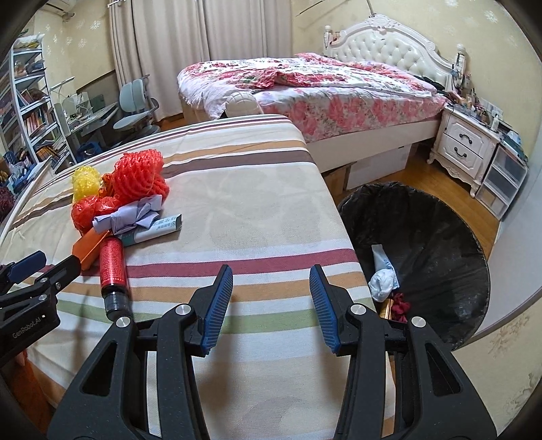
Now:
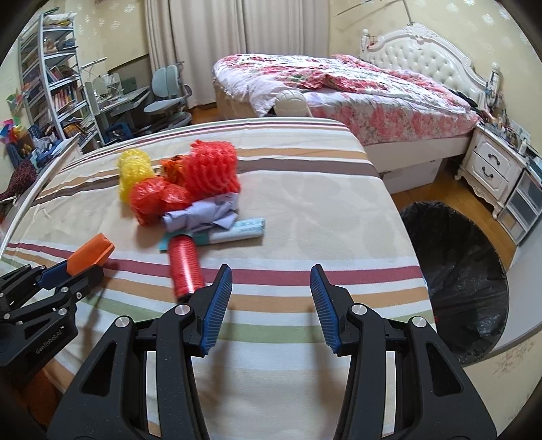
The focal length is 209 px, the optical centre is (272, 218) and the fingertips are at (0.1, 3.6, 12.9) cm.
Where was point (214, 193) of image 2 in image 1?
[138, 197]
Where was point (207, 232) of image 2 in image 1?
[132, 232]
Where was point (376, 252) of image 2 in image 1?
[294, 238]
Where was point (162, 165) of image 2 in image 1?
[102, 179]
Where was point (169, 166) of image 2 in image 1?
[106, 179]
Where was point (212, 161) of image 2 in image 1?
[131, 169]
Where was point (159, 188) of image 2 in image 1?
[95, 199]
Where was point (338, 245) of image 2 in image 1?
[252, 234]
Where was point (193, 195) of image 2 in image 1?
[121, 202]
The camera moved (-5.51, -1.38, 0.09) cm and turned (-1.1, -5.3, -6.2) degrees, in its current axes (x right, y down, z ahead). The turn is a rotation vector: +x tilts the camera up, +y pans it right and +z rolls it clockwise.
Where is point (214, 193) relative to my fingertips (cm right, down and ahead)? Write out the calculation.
Match in image 1: (138, 197)
Lens distortion: too large to triangulate
Depth by eye ≈ 17.1 cm
Right of the camera ≈ -4.9 cm
Down from the camera ≈ -2.2 cm
From the fingertips = (right, down, depth) − fingertips = (-4.9, -2.2, 17.1) − (0.1, 3.6, 12.9) = (-5.0, -5.8, 4.2) cm
Between the fingers? no
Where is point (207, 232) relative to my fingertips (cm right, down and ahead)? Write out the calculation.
Match in image 1: (132, 232)
Lens distortion: too large to triangulate
Depth by eye ≈ 16.0 cm
Right of the camera = (x − centre x) × depth ÷ focal length = (207 − 272) × 16.0 ÷ 209 = -5.0 cm
Down from the camera = (y − centre y) × depth ÷ focal length = (232 − 218) × 16.0 ÷ 209 = 1.1 cm
From the fingertips = (right, down, depth) − fingertips = (-5.0, 1.1, 16.0) − (0.1, 3.6, 12.9) = (-5.1, -2.5, 3.1) cm
Between the fingers? no
